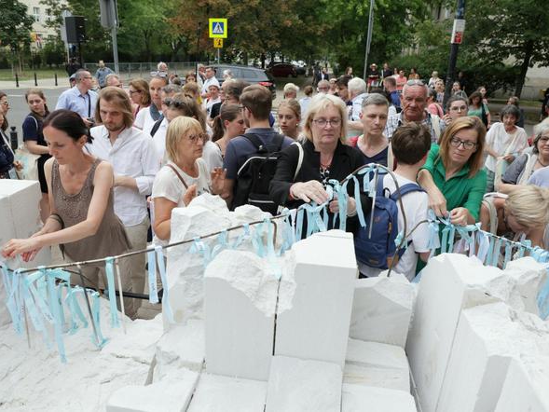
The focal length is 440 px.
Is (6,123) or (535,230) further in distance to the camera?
(6,123)

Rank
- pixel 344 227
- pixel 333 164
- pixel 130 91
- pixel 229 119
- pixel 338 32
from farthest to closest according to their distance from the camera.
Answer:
pixel 338 32 → pixel 130 91 → pixel 229 119 → pixel 333 164 → pixel 344 227

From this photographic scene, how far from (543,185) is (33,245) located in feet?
13.1

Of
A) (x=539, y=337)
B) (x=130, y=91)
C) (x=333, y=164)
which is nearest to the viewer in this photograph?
(x=539, y=337)

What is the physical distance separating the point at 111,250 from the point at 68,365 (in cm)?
108

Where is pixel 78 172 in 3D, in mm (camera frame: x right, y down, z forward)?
(-1323, -224, 2973)

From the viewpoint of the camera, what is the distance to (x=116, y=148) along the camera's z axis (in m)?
3.84

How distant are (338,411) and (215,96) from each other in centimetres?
776

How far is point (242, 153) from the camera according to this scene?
3547 millimetres

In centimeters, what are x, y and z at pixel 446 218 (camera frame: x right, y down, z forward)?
(108, 8, 274)

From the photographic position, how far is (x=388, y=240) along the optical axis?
2616mm

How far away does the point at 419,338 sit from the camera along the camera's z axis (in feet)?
6.35

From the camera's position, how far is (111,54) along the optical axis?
45.2 metres

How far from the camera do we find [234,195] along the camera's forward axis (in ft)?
12.1

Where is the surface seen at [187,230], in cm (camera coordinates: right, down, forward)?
(-40, 11, 202)

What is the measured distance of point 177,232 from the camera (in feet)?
6.78

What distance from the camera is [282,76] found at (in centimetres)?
3709

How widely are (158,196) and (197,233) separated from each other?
1120 mm

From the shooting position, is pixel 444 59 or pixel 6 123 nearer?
pixel 6 123

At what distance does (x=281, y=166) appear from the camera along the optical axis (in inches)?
119

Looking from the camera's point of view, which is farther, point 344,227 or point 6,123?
point 6,123

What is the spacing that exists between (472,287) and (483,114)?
27.4 feet

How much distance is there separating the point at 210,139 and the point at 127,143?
1.40 metres
